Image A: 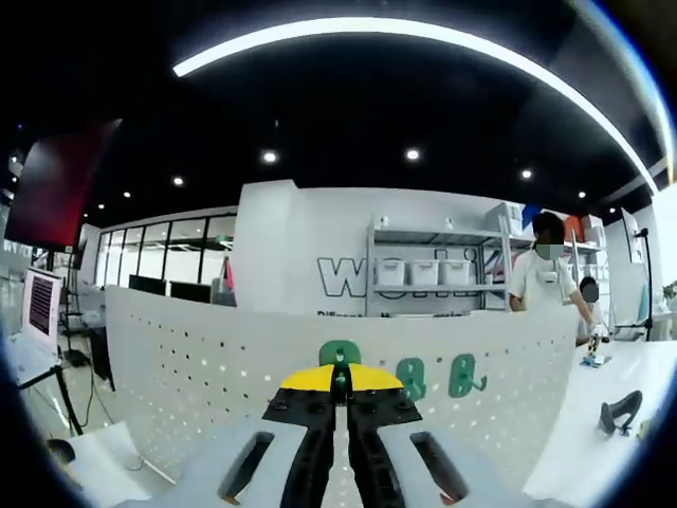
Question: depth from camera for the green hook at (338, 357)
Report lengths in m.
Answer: 0.12 m

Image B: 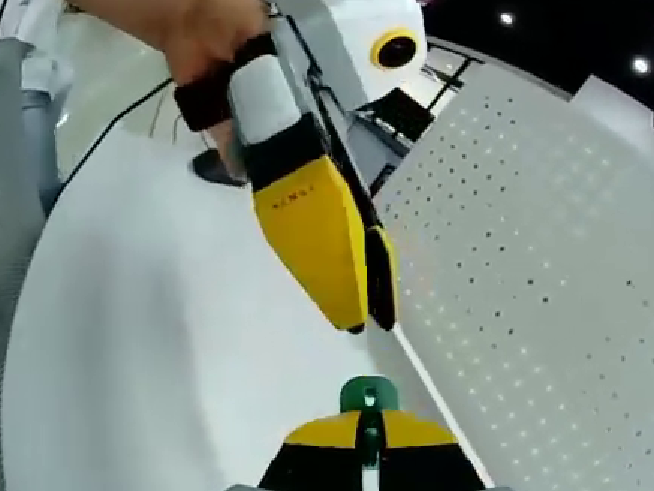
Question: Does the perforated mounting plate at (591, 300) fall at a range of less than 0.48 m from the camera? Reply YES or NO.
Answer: YES

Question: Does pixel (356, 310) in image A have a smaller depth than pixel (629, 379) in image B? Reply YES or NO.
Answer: NO

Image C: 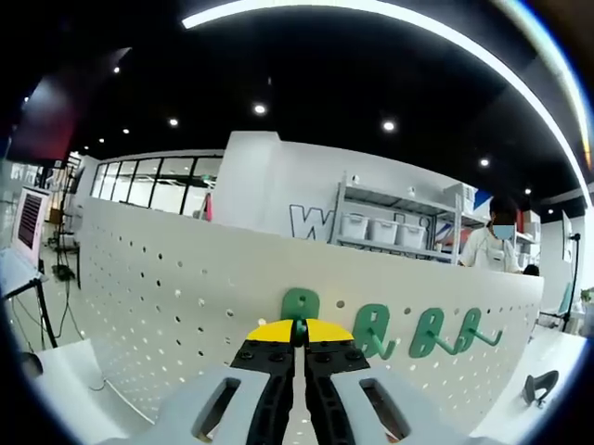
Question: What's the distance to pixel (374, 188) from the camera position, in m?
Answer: 1.97 m

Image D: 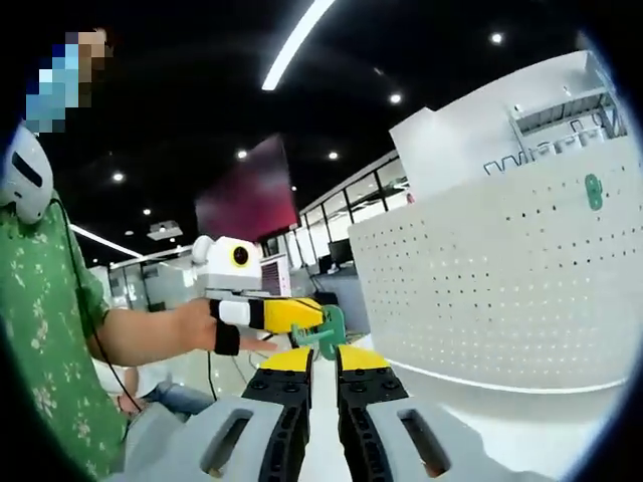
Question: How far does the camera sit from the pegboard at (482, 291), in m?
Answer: 0.26 m

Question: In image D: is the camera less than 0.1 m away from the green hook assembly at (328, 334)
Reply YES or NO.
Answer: NO

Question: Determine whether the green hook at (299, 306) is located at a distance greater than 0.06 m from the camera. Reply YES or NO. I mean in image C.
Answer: YES

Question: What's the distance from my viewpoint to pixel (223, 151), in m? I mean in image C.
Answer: 3.34 m

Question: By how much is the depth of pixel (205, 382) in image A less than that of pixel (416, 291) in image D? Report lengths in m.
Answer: 0.20 m

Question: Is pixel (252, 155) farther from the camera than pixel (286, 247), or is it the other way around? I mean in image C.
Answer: Pixel (252, 155)

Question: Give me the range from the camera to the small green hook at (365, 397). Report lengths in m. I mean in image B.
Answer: 0.12 m

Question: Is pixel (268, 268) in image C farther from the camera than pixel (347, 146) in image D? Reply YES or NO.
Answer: NO

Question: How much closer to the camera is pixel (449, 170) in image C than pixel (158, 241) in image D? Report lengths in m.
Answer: 1.71 m

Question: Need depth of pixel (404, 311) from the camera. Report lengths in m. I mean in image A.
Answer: 2.46 m

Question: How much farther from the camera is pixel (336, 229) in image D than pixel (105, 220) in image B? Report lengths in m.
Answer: 4.98 m

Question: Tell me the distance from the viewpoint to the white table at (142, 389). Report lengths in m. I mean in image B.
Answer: 0.18 m

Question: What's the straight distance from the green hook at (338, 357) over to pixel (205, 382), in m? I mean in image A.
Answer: 0.17 m

